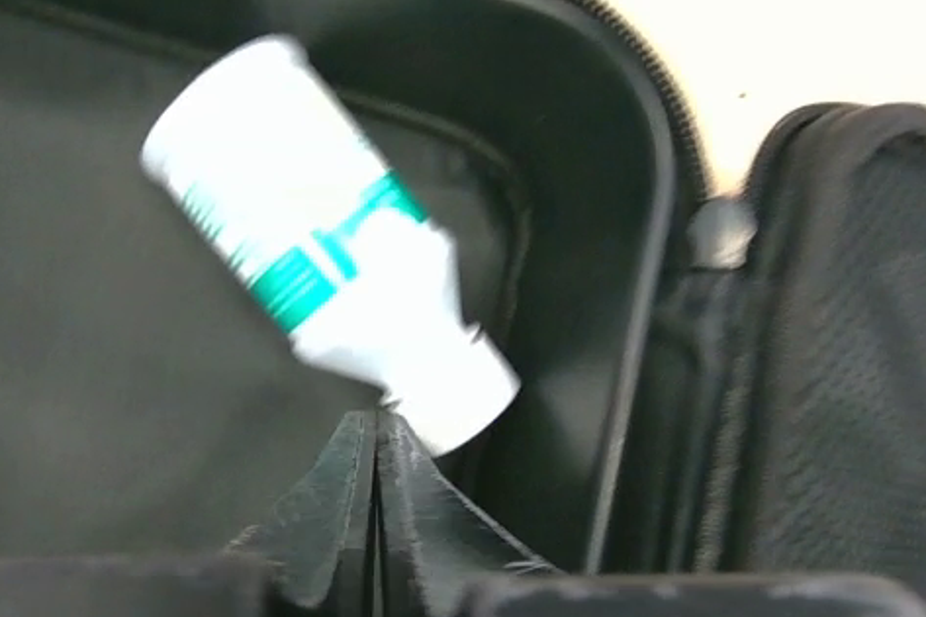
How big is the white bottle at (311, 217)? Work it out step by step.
True size ≈ 9.8 cm
Edge pixels: (198, 78), (483, 428)
Apparent size = √((483 − 198)² + (428 − 78)²) = 451 px
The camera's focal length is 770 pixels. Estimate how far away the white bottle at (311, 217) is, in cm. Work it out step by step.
Distance = focal length × true size / apparent size = 770 × 9.8 / 451 = 16.7 cm
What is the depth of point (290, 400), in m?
0.212
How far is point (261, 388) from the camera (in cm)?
21.1
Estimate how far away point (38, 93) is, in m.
0.203
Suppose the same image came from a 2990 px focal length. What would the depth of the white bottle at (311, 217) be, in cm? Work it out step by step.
Distance = focal length × true size / apparent size = 2990 × 9.8 / 451 = 65.0 cm
